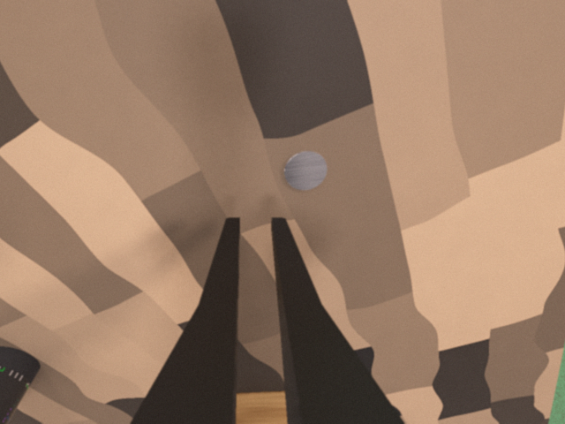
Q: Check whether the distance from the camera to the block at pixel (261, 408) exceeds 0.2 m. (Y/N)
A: Y
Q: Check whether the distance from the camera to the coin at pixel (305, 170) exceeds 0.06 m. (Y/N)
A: Y
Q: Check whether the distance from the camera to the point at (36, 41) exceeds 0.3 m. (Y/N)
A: N
